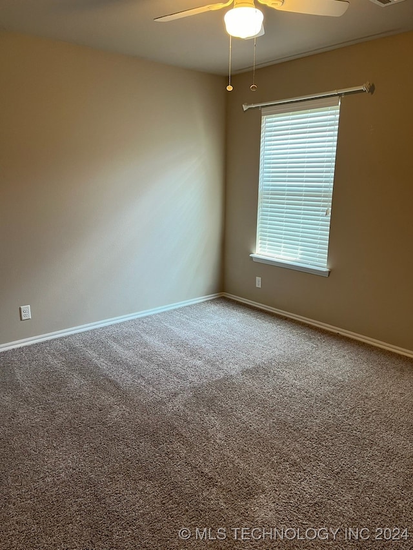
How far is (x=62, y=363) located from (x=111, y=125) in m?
2.10

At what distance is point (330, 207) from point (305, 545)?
270 cm

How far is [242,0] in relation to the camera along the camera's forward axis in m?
2.04

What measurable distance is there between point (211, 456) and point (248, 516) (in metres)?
0.39

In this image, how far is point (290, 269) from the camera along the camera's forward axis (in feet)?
13.1

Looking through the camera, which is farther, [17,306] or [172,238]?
[172,238]

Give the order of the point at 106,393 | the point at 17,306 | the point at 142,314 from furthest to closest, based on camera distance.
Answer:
1. the point at 142,314
2. the point at 17,306
3. the point at 106,393

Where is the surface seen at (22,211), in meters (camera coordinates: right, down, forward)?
(-1.47, -0.51, 3.18)

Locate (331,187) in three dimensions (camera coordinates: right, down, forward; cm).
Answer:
(111, -77, 354)

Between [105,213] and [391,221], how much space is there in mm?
2457

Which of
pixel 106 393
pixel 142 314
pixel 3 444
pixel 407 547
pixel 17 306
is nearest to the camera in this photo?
pixel 407 547

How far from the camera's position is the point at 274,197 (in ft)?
13.3

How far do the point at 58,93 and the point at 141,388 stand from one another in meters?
2.42

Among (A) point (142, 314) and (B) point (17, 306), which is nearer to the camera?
(B) point (17, 306)

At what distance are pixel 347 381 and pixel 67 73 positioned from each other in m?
3.22

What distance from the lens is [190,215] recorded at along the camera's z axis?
427 centimetres

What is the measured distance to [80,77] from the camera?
3.30m

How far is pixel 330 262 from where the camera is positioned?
144 inches

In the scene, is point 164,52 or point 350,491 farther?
point 164,52

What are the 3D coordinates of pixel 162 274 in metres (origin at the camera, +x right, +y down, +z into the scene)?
(-0.46, -0.01, 4.19)

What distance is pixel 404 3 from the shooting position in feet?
7.82

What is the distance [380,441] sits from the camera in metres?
2.17

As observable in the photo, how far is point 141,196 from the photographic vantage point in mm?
3857
